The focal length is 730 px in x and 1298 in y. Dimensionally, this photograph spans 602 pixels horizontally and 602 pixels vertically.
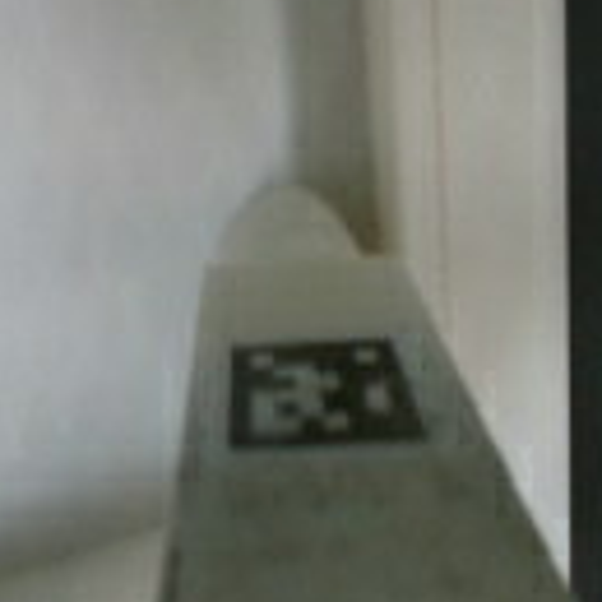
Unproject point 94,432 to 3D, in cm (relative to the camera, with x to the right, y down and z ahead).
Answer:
(-4.1, 1.5, 14.4)

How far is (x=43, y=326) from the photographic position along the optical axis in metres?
0.140

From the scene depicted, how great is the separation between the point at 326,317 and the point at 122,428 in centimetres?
6.3

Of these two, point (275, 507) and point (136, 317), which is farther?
point (136, 317)

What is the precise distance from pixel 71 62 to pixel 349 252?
55 millimetres

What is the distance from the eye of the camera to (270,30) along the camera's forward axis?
137 mm

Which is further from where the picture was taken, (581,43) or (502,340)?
(581,43)

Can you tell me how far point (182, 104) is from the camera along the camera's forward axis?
0.137 m

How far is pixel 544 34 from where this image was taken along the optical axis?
0.382 ft

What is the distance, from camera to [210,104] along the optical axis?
13.8 centimetres

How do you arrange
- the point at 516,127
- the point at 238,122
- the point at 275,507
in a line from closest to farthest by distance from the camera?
the point at 275,507 → the point at 516,127 → the point at 238,122

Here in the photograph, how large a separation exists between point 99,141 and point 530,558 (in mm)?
98

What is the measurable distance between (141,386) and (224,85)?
1.46 inches

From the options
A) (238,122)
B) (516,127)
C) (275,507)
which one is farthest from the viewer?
(238,122)

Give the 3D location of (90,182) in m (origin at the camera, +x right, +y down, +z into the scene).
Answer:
(-0.040, -0.013, 0.137)

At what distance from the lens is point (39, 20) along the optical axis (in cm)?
13.2

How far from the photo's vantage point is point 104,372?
0.467 ft

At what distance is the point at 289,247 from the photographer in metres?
0.126

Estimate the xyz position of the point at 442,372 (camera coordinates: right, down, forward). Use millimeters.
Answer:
(16, 5, 85)

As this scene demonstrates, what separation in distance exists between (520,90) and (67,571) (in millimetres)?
98

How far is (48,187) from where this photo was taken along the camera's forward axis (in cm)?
13.6

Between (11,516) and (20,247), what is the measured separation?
3.1cm
